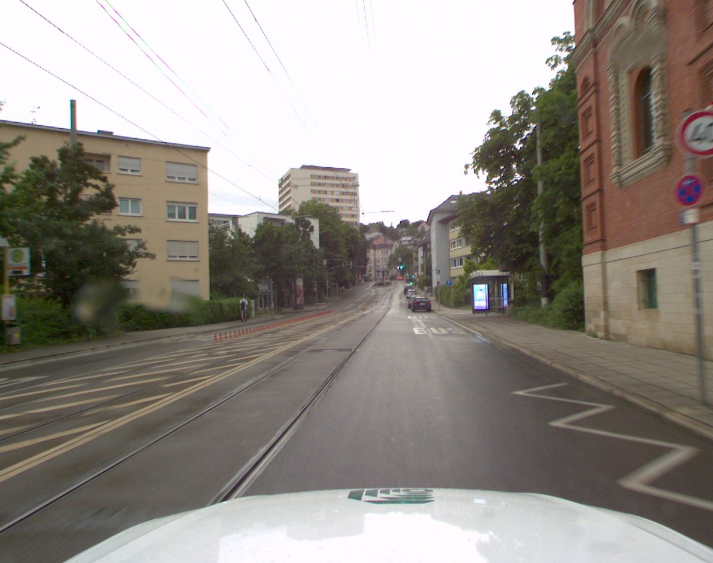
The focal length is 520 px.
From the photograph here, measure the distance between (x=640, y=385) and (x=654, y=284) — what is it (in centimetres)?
564

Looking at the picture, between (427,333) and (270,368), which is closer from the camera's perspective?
(270,368)

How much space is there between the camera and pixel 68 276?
78.5 ft

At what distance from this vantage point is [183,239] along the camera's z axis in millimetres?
37628

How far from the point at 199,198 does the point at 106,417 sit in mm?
33193

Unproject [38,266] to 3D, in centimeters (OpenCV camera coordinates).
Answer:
(-1295, -60, 2201)

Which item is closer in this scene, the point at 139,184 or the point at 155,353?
the point at 155,353

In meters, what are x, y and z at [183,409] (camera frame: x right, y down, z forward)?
(-2.40, 1.78, 7.36)

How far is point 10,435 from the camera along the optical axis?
6507 millimetres

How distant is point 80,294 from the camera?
75.5ft

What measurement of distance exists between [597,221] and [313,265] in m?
64.1

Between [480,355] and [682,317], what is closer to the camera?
[682,317]

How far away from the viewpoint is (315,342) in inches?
713

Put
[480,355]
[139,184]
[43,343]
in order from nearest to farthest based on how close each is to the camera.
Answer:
[480,355] < [43,343] < [139,184]

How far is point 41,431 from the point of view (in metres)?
6.49

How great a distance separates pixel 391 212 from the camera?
1000 inches

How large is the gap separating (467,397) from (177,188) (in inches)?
1347

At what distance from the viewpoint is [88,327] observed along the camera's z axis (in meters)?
23.0

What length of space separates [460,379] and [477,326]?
45.5 feet

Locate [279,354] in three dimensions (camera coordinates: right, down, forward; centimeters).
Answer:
(-208, 199, 1440)

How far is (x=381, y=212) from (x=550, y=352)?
46.2 ft

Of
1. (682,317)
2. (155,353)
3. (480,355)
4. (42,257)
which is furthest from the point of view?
(42,257)

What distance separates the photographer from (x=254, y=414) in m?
6.91
